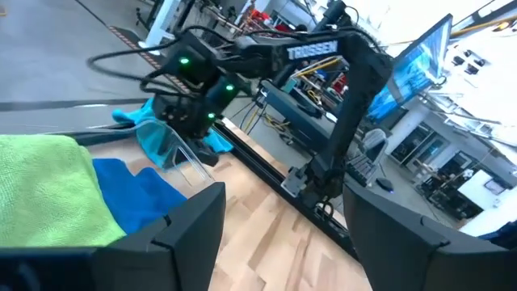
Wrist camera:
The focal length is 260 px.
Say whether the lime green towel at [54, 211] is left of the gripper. yes
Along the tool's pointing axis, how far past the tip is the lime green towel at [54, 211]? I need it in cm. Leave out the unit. 10
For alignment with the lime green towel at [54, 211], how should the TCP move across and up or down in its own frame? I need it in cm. left: 19; down: 7
